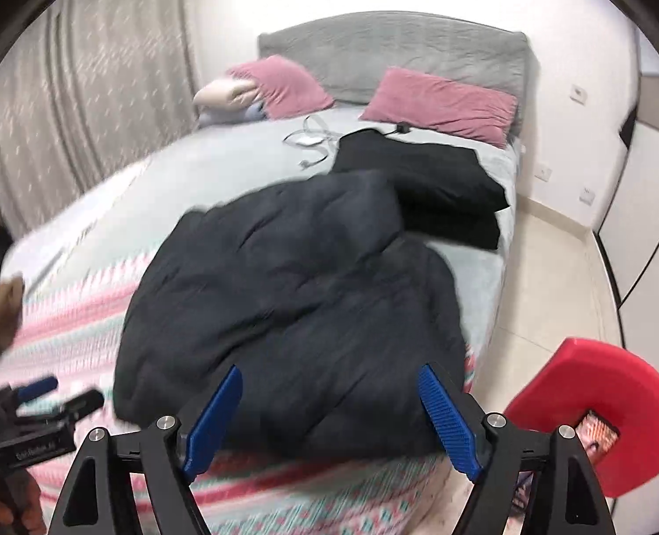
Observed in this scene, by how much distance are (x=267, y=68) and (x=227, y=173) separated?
990 mm

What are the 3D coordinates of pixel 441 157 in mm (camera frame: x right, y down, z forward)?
(223, -226, 480)

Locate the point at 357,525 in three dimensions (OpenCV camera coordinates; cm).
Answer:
(2.2, 20.0, 13.8)

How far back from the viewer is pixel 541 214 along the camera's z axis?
1152mm

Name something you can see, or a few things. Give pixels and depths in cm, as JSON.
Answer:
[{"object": "bed", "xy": [225, 170], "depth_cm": 75.5}]

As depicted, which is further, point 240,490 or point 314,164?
point 314,164

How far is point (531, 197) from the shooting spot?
1.164 m

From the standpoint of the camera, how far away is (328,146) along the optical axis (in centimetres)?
86.3

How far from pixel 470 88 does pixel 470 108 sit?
0.459 feet

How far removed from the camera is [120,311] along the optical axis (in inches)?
13.52

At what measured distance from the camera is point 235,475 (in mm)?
164

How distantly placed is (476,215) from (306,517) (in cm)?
46.4

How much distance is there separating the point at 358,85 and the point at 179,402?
1.652 metres

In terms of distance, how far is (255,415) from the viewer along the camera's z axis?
0.119 m

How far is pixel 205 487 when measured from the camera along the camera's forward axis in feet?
0.499

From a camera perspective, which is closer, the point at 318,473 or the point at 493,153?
the point at 318,473

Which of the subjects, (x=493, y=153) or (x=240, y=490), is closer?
(x=240, y=490)

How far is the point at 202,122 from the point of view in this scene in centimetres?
146.6
